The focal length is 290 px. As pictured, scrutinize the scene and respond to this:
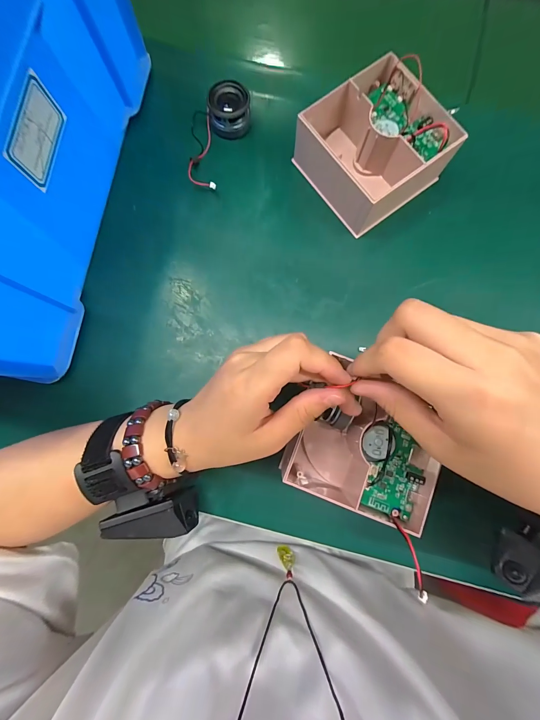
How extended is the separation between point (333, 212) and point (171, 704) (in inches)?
14.69

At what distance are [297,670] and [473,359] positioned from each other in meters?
0.23

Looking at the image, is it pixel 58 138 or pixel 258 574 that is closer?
pixel 58 138

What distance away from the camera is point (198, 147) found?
288mm

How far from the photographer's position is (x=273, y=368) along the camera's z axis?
0.498 feet

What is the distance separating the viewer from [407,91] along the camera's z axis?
25.3cm

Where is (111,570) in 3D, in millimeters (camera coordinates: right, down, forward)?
(-222, 295, 411)

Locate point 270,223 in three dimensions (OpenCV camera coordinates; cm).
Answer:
(0.0, -13.2, 28.2)

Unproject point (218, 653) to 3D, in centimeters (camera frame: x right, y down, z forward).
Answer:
(-3.4, 19.5, 19.5)

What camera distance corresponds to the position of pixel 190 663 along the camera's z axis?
186 millimetres

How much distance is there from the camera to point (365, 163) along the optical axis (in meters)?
0.26

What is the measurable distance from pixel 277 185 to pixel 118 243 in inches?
6.43

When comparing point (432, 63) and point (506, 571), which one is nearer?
point (506, 571)

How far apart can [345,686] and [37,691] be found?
0.597 ft

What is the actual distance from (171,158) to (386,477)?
0.34 metres

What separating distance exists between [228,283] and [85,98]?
0.18 meters

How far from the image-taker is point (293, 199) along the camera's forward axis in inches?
11.18

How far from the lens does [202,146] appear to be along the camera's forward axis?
0.944ft

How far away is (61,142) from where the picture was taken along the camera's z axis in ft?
0.72

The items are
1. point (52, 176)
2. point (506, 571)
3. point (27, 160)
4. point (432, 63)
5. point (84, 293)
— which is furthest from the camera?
point (432, 63)

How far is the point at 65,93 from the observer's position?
8.45 inches

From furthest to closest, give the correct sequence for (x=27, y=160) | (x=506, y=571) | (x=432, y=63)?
(x=432, y=63), (x=27, y=160), (x=506, y=571)
